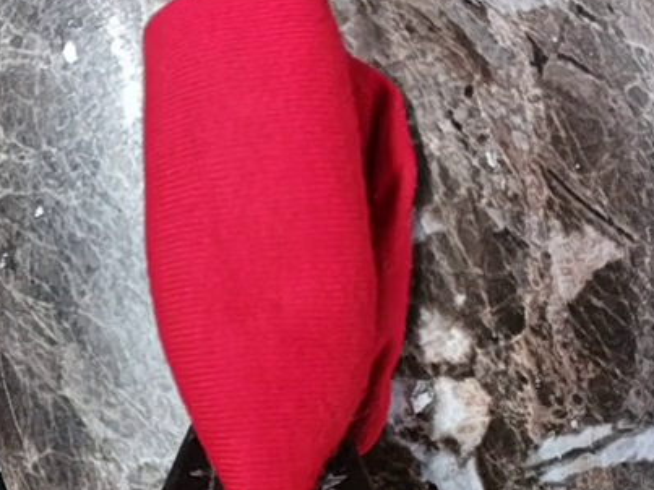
1. I'd like the distance from the camera to the spot at (453,114). (Unit: inches) Number only.
3.8
2. Tell me if the spot at (44,90) is nearer to the camera than 5 inches. Write 1 for yes and 0 for no.
1
3. How far does the spot at (575,411) lie from the point of view of this shot? (Unit: inches) Number only.
3.7
4. how far the spot at (575,411) from the spot at (120,356)
(Unit: inches) Number only.
3.4
5. What distance separates the spot at (643,223) from the camera? (Unit: inches) Number only.
3.7
6. For the log: distance between the spot at (643,223) and the spot at (474,227)? (Unit: inches) Number only.
1.3
7. is the spot at (448,330) closer than 2.3 inches to the camera
Write 1 for yes and 0 for no.
0
8. What's the z-distance of the spot at (474,227) from the camera? (Unit: inches) Number only.
3.8
